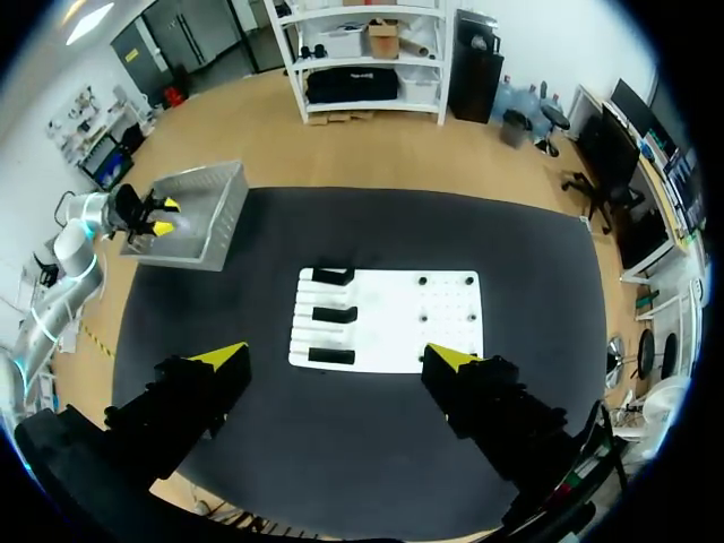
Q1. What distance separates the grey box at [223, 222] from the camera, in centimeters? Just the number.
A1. 41.5

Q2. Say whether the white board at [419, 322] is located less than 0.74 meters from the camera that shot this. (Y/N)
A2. Y

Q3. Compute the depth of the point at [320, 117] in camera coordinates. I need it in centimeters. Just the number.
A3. 176.5

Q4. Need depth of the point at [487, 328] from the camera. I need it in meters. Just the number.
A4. 0.325

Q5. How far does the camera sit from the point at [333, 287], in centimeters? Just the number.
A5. 37.9

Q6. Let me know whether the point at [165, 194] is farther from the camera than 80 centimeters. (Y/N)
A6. N

